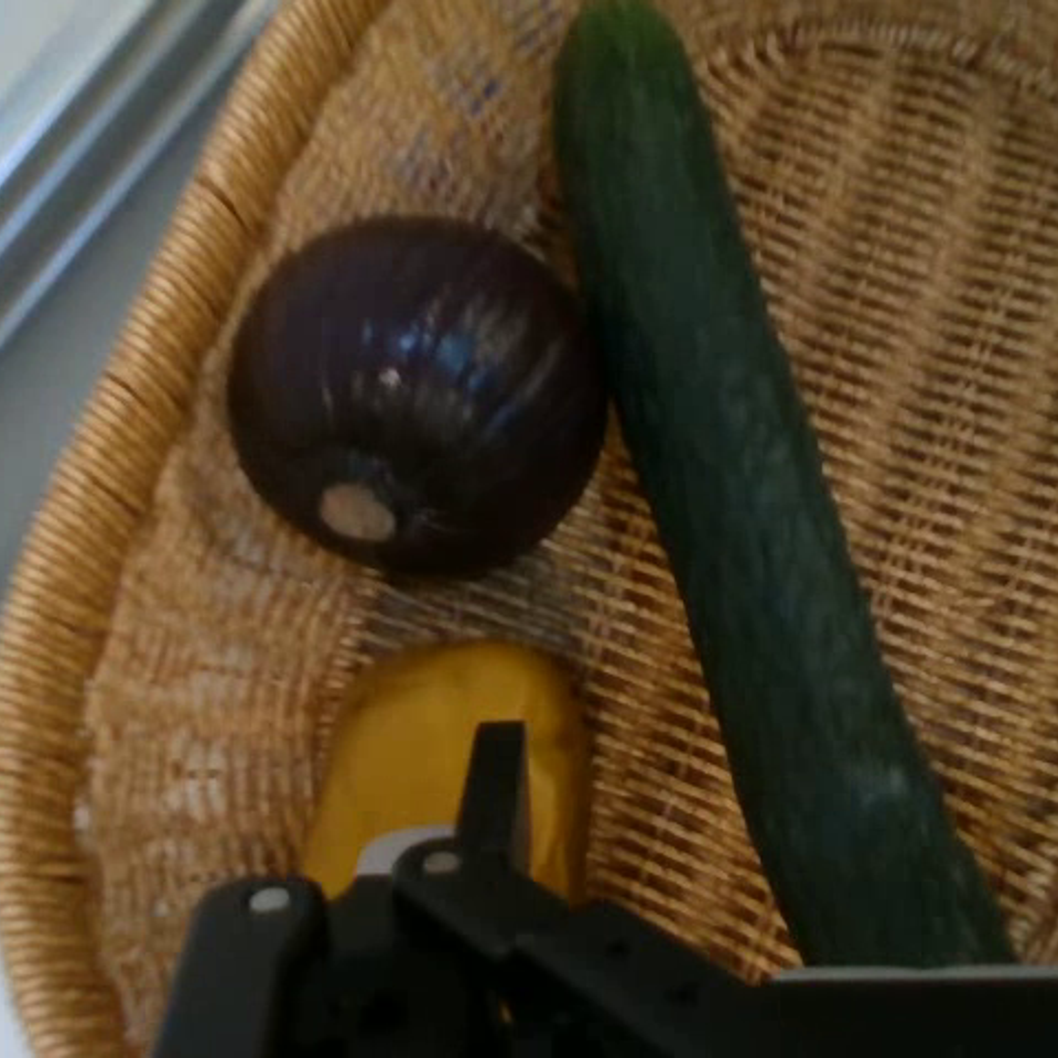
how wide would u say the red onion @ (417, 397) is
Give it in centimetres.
Around 8.1 centimetres
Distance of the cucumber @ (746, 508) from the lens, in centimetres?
Around 26.3 centimetres
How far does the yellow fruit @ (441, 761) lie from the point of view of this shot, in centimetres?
Around 26.3 centimetres
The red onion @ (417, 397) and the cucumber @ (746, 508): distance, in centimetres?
Around 6.9 centimetres
